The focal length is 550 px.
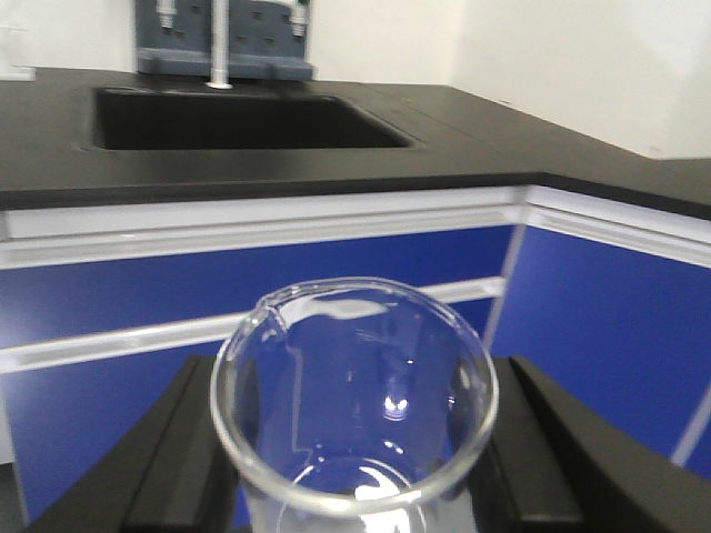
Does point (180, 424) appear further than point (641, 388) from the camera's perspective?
No

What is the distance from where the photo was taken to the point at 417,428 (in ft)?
0.45

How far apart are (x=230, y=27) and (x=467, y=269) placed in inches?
31.49

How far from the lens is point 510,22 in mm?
1337

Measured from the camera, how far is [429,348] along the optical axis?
129mm

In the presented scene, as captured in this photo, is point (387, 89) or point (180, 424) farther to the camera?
point (387, 89)

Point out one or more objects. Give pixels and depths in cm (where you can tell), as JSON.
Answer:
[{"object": "black counter", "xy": [467, 123], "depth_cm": 114.7}, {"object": "beaker", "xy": [356, 376]}, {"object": "sunken sink", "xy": [233, 121], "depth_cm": 119.5}]

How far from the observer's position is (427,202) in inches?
33.84

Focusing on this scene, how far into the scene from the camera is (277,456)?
0.440ft

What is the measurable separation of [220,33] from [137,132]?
271 millimetres

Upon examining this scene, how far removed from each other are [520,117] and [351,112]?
39.6 cm

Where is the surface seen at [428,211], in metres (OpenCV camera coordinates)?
(0.119, -0.064, 0.881)

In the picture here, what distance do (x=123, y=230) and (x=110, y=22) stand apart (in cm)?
75.7

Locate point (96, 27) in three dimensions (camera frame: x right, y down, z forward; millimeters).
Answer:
(-564, -493, 1215)

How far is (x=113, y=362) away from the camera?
2.510 ft

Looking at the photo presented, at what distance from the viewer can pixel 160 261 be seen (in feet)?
2.40

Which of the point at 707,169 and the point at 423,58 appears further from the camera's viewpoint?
the point at 423,58

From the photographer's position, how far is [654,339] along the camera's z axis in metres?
0.96
